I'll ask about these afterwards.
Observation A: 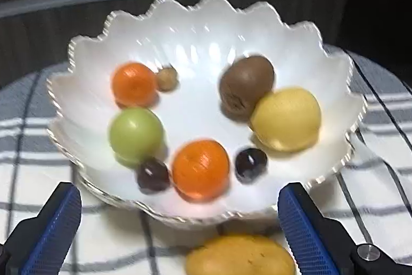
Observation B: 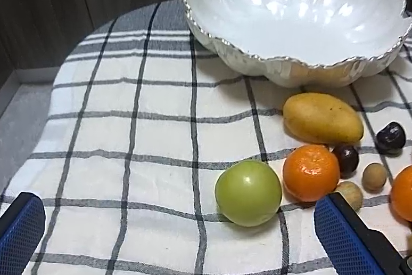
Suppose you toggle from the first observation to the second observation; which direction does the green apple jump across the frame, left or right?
right
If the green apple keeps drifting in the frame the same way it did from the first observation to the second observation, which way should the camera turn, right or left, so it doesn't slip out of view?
right
